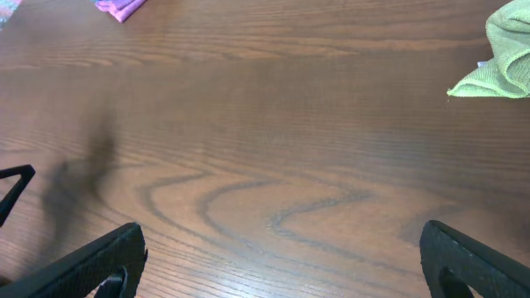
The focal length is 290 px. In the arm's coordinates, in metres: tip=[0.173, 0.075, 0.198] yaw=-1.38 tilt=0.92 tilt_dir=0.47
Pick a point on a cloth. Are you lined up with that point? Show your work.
Cloth: at (519, 74)
Where the gripper would land if lowered vertically: (350, 262)
Error right in the picture ≈ 0.177 m
Error up in the picture ≈ 0.164 m
Picture right, in the arm's axes = (cos(yaw), sin(yaw)) = (cos(-1.38), sin(-1.38)) = (0.190, -0.982)
Picture up, in the arm's axes = (-sin(yaw), cos(yaw)) = (0.982, 0.190)
Move = error right × picture right + error up × picture up = 0.177 × (0.190, -0.982) + 0.164 × (0.982, 0.190) = (0.195, -0.143) m
Goal = tip + move = (0.173, 0.075) + (0.195, -0.143) = (0.368, -0.068) m
Distance to move = √(0.195² + (-0.143)²) = 0.242 m
Lined up (within 0.02 m)? 0.242 ≥ 0.02, so no
